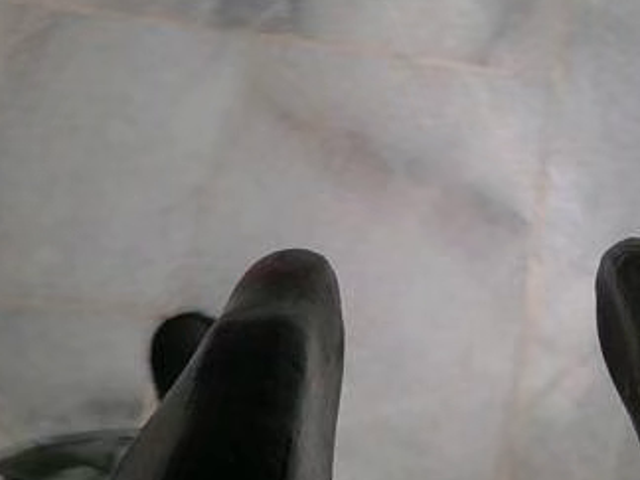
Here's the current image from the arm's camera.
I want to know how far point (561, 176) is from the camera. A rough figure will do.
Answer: 66 cm
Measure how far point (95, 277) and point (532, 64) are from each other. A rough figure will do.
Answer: 41 cm
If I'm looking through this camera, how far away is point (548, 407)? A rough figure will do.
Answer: 66 cm
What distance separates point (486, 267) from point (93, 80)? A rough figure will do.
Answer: 36 cm
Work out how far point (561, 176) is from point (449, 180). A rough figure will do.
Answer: 10 cm
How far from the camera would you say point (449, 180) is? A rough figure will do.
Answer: 66 cm
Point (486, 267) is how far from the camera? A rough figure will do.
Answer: 66 cm
